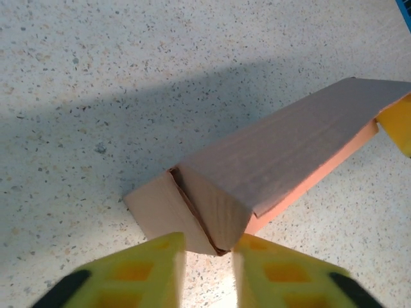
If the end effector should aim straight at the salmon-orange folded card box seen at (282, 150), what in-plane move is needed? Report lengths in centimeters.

right by 3.1, up by 2.6

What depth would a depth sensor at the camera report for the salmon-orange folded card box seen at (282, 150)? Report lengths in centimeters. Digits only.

10.5

